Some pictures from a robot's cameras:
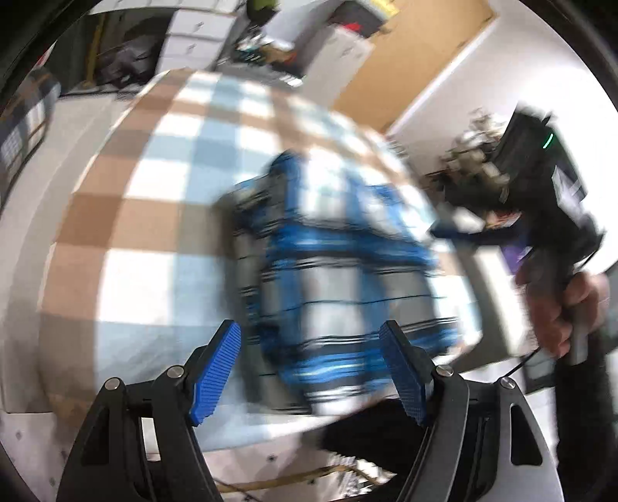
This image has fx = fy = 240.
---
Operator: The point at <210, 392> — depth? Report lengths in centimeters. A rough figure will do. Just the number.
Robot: 7
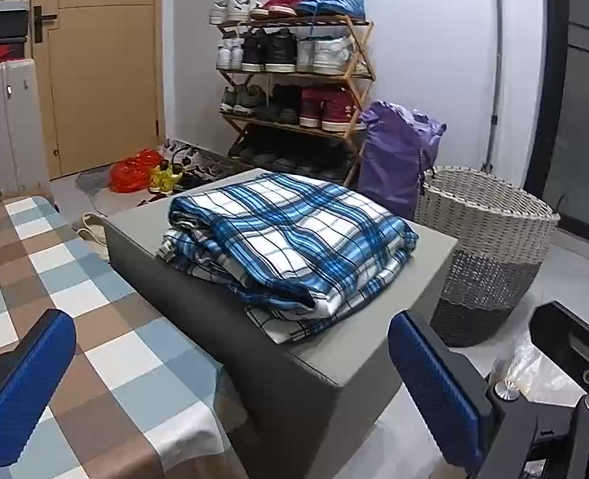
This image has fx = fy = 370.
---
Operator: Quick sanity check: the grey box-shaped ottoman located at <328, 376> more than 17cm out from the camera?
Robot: Yes.
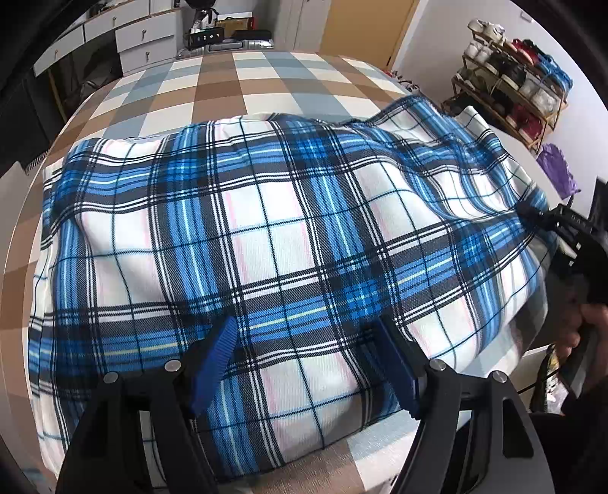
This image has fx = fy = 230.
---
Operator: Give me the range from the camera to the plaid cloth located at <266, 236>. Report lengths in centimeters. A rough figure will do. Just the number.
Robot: 11
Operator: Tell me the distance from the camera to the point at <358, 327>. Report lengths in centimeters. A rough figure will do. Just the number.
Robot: 11
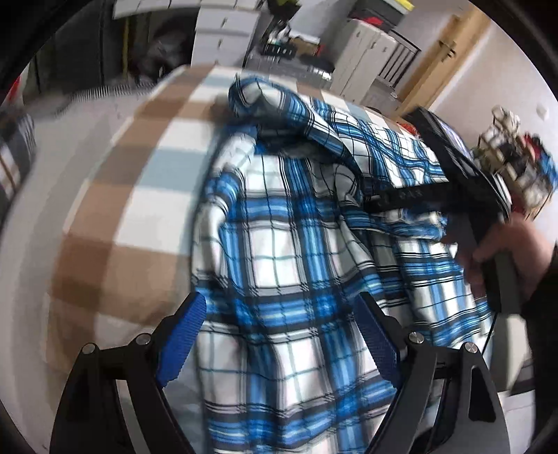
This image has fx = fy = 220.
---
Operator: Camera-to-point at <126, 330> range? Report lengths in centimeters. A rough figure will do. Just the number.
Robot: 15
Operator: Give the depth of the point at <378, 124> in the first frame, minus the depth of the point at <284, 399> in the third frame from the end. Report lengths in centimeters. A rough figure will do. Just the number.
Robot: 168
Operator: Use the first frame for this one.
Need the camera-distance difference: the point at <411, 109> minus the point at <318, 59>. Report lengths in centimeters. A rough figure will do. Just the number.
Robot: 80
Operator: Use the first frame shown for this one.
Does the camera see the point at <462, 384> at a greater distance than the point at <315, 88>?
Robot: No.
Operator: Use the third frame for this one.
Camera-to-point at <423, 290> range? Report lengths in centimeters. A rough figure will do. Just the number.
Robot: 12
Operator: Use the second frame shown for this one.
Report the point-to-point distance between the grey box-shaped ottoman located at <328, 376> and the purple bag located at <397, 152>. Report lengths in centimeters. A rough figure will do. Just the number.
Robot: 93
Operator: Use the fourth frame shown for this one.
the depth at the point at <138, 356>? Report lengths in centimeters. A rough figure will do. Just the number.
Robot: 6
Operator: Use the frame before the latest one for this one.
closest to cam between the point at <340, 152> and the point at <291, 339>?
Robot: point at <291, 339>
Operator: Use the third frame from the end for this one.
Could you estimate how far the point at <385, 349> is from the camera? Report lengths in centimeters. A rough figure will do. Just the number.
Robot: 37
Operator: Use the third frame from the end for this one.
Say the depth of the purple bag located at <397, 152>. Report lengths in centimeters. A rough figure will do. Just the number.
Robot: 110
